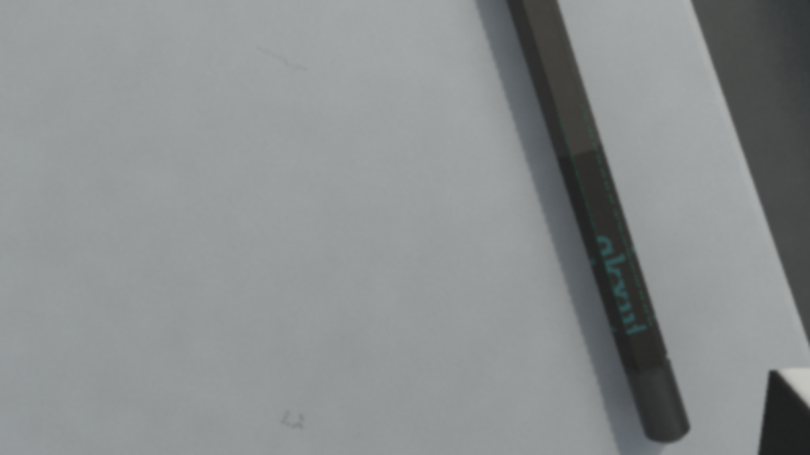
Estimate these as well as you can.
Distance between end-effector fingertips and the pencil in centimeters? 6.2 cm
Would the gripper still be short of the spot at (148, 200) after advancing 2 cm in the direction it points? Yes or no? yes
Please give the horizontal and the vertical move that line up the jaws with the spot at (148, 200). Answer in centimeters. 4.0 cm to the left / 1.8 cm up
How far away along the pointing direction is the spot at (406, 342) from the gripper fingertips in centimeters? 3.7 cm
What is the lateral distance, with direction, from the gripper tips to the spot at (406, 342) in centimeters? 0.7 cm to the right
